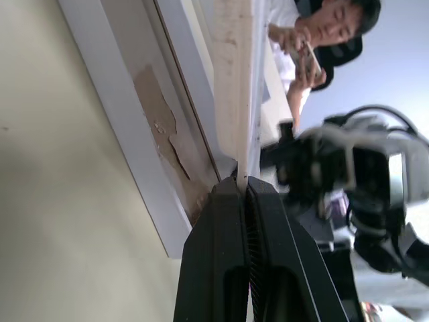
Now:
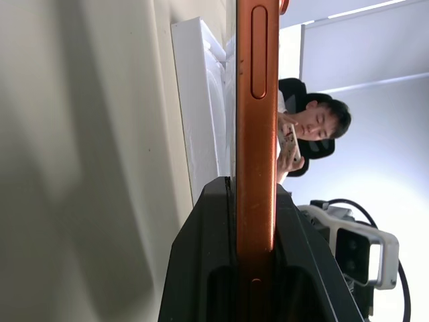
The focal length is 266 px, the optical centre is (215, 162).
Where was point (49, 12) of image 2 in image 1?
out of view
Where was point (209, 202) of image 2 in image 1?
on the gripper
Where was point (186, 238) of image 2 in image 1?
on the gripper
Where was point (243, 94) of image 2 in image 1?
moved
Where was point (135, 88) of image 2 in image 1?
out of view
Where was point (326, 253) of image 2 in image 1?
on the gripper
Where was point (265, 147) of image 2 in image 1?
moved
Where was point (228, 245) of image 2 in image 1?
on the gripper
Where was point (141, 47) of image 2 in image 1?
out of view
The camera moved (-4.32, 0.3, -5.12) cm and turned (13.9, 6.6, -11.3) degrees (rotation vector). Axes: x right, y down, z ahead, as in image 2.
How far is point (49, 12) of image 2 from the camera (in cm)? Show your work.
Match in image 1: out of view, so can't triangulate
Depth: about 8.2 cm
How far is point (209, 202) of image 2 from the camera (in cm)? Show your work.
Match in image 1: it moves with the camera, so can't triangulate
Depth: about 7.5 cm
